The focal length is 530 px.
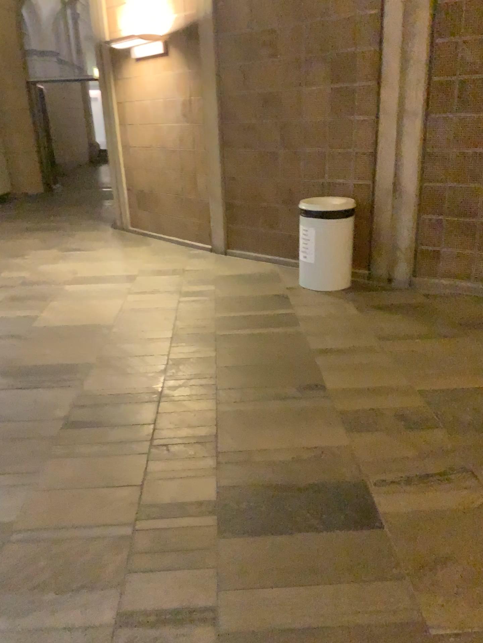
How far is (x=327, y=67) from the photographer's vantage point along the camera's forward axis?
14.5ft

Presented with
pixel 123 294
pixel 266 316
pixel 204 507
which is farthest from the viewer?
pixel 123 294

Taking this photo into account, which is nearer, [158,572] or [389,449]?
[158,572]

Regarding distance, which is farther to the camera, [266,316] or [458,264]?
[458,264]

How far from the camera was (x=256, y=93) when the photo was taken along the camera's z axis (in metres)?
4.96

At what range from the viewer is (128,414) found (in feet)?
8.85

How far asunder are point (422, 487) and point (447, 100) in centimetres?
301

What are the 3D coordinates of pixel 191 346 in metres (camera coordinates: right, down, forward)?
(-0.32, 0.21, 3.46)

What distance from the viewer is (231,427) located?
256cm

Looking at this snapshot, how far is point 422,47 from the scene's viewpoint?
12.7ft

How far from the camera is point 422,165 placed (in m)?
4.17

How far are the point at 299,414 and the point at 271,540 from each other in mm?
859

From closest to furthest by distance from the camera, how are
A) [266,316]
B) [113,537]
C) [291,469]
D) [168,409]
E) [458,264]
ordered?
[113,537], [291,469], [168,409], [266,316], [458,264]

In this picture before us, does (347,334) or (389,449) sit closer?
(389,449)

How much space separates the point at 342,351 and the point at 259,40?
3.09m

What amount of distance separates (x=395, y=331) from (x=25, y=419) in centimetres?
234

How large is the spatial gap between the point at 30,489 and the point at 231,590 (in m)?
0.97

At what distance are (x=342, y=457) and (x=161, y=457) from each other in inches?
31.2

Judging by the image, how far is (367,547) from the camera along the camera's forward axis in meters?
1.82

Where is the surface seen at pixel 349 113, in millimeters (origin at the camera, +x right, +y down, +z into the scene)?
(901, -1663, 4402)

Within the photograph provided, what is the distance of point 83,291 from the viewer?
4.61 m

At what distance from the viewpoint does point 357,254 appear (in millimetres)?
4762

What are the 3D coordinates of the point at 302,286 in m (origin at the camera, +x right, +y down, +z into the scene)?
(0.52, -0.24, 4.54)
